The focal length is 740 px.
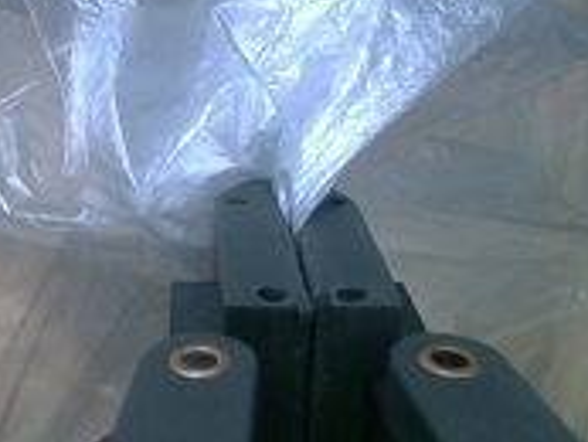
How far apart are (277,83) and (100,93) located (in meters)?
0.032

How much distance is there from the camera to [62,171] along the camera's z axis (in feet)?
0.405

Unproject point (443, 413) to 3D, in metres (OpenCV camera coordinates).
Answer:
(0.013, 0.017, 0.066)

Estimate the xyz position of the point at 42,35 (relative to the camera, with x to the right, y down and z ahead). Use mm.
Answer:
(-49, -36, 139)

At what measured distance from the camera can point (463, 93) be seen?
0.132m

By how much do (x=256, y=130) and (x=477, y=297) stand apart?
0.058m

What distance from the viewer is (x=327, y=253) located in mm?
93

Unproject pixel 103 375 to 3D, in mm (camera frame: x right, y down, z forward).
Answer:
(-35, 28, 132)

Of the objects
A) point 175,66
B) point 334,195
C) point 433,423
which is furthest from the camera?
point 175,66

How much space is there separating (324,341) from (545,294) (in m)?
0.097

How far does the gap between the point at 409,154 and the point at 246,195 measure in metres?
0.033

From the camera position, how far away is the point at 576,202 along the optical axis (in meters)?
0.169

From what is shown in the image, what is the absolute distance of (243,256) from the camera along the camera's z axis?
89 mm

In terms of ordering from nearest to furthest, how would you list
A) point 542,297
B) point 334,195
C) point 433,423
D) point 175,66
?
point 433,423, point 334,195, point 175,66, point 542,297

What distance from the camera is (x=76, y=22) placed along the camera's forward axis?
13.9cm

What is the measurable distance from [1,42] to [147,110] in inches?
1.50

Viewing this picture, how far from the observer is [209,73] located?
0.133 metres

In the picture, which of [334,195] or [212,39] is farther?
[212,39]

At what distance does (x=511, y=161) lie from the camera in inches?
5.84

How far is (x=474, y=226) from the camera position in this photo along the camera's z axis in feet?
0.468

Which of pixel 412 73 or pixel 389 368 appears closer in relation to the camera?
pixel 389 368

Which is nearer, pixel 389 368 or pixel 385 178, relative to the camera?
pixel 389 368

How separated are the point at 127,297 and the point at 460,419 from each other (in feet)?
0.229
